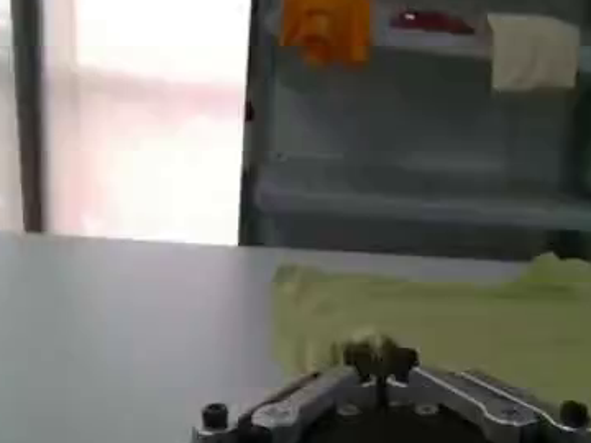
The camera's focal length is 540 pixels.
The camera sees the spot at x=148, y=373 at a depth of 1.2 feet.
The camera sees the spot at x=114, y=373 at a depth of 1.2 feet.
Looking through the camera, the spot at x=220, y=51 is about 5.3 feet away.
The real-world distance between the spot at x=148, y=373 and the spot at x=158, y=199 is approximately 4.7 feet.
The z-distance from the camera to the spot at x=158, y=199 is 5.8 feet.
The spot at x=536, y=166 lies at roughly 5.1 feet from the camera.
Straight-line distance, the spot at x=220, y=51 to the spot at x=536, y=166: 3.3 feet.
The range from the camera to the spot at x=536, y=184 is 4.9 feet.
